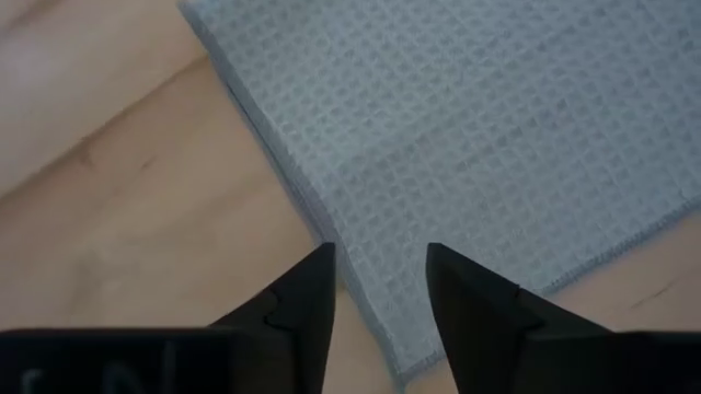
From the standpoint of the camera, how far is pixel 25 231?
0.606ft

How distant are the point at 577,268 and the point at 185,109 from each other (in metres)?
0.207

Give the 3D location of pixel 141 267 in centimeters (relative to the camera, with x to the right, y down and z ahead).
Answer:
(-10.7, 3.4, 17.9)

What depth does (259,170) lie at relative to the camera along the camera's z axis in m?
0.177

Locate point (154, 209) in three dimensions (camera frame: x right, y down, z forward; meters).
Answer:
(-0.101, 0.005, 0.180)

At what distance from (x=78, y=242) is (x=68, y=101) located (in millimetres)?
75

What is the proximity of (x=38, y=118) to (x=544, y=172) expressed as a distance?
26.1 centimetres

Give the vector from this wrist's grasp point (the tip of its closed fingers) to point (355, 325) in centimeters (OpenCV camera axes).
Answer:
(-0.9, 4.1, 6.0)

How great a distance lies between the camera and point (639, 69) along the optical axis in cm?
16.5

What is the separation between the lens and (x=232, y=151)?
179mm

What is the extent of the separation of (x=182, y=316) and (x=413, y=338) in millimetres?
115

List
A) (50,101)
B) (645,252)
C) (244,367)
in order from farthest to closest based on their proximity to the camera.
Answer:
(50,101)
(645,252)
(244,367)

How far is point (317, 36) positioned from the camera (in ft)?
0.583

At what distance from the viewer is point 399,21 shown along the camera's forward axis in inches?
6.89

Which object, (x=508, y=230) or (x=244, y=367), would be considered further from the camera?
(x=508, y=230)

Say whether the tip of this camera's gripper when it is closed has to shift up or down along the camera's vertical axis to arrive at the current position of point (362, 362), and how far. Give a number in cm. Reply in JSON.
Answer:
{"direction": "down", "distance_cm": 5.9}

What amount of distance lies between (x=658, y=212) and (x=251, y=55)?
0.688 ft

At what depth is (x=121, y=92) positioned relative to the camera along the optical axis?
184 millimetres

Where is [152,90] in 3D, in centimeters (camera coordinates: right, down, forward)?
(-10.4, -5.7, 18.3)

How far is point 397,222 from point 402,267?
22 mm

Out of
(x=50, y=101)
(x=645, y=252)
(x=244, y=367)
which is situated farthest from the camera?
(x=50, y=101)

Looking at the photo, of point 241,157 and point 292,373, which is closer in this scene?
point 292,373

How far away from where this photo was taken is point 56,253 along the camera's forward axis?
0.183m

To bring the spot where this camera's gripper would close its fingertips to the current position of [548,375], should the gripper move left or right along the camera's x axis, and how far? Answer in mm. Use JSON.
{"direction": "right", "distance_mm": 18}

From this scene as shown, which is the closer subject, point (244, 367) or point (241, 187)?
point (244, 367)

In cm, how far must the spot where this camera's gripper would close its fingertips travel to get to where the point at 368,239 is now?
6.2

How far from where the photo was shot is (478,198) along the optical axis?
0.168 m
